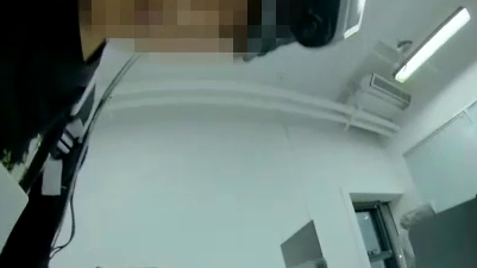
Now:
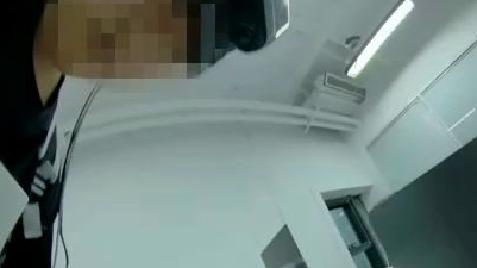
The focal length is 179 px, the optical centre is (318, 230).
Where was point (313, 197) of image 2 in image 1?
[342, 197]
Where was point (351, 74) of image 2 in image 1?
[399, 78]
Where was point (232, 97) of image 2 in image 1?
[276, 86]
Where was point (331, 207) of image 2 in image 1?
[358, 210]
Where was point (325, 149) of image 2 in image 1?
[361, 150]
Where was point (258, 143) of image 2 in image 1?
[295, 135]
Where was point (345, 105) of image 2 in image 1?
[388, 109]
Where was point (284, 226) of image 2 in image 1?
[310, 222]
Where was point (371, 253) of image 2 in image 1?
[390, 262]
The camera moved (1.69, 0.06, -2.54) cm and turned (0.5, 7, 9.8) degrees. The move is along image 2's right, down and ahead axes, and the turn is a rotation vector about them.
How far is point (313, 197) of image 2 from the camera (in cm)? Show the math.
Match in image 1: (342, 197)
Lens distortion: small
Without the rotation = (342, 197) rotated by (-0.5, -7, -9.8) degrees = (314, 197)
Disparity in x = 314 - 313 = 1 px, too small to triangulate
Depth by eye ≈ 215.0 cm
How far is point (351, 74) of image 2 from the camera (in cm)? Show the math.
Match in image 1: (399, 78)
Lens distortion: too large to triangulate
Depth by eye ≈ 172.8 cm
